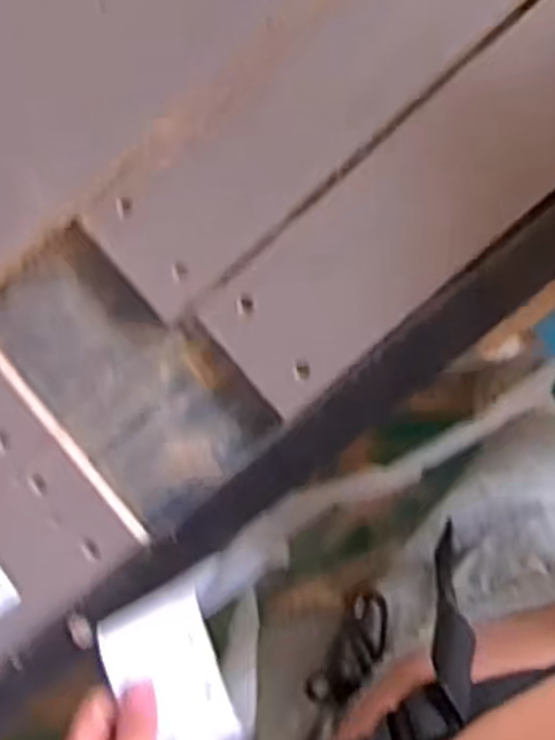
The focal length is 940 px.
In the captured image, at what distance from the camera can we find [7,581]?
0.720 m

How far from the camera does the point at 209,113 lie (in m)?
0.652

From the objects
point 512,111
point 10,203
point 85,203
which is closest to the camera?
point 512,111

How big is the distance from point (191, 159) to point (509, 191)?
0.725ft

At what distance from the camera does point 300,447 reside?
65.1 centimetres

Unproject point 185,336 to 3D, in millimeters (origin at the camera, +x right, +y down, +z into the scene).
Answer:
(-65, -25, 685)

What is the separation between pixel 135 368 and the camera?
70.7cm

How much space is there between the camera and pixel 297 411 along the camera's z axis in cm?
66.4

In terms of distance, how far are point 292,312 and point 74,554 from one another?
239mm

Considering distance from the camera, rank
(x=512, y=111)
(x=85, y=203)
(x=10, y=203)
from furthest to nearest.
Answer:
(x=10, y=203) > (x=85, y=203) > (x=512, y=111)

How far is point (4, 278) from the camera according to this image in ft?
2.290

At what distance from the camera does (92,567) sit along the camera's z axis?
0.703m

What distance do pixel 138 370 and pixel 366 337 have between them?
17.3 cm

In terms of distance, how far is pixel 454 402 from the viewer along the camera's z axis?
1467 mm

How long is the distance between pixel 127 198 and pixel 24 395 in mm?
164

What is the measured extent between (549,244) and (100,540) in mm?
381

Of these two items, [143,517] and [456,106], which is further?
[143,517]

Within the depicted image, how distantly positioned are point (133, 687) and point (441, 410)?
980 millimetres

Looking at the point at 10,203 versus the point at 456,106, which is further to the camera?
the point at 10,203

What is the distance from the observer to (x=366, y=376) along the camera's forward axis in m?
0.635

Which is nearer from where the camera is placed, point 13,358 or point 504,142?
point 504,142

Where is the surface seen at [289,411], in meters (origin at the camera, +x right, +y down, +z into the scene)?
(0.009, 0.029, 0.665)

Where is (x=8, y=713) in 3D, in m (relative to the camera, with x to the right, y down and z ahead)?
(-0.191, 0.246, 0.711)
